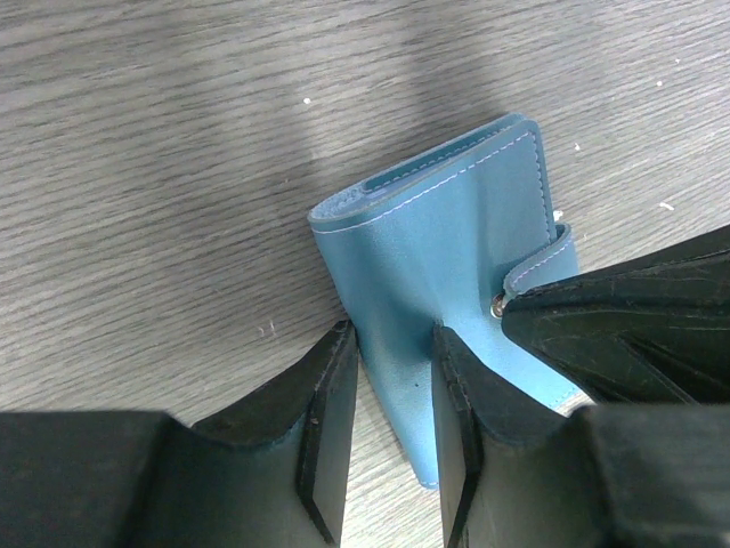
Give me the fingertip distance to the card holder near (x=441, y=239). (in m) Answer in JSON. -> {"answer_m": 0.034}
